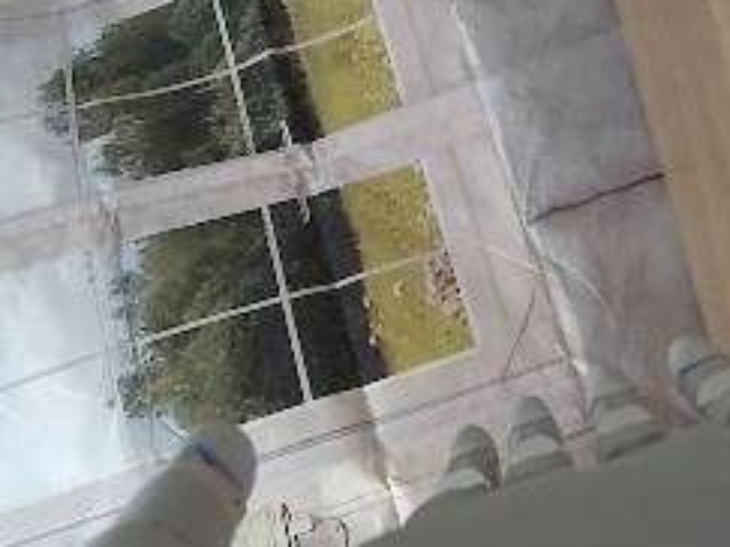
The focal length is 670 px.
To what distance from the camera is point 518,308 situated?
0.484m

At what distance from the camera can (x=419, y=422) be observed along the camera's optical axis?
46.9 cm

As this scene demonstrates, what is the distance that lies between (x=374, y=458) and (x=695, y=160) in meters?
0.281

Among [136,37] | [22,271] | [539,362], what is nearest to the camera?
[539,362]

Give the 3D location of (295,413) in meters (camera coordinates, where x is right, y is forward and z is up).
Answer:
(-0.046, 0.478, -0.092)

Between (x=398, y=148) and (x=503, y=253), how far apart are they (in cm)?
11.6

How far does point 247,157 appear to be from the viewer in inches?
21.57

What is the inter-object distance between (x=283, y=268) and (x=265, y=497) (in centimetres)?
15.3

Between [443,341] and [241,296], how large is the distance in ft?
0.500

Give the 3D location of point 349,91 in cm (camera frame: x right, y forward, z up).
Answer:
(-0.9, 55.3, 13.4)

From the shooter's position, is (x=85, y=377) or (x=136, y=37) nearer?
(x=85, y=377)

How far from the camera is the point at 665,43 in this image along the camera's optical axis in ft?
1.366

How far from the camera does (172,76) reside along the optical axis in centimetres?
58.0

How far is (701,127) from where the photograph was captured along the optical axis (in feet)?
1.258

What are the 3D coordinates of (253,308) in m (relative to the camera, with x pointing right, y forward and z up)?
(-0.079, 0.505, -0.025)

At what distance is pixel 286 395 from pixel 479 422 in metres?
0.138

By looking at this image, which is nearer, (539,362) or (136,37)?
(539,362)

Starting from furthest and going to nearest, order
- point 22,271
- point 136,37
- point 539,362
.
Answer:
point 136,37
point 22,271
point 539,362

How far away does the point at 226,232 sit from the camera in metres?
0.527

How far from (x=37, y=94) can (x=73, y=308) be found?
0.573 ft

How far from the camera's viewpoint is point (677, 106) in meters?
0.420

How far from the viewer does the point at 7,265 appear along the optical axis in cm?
53.2
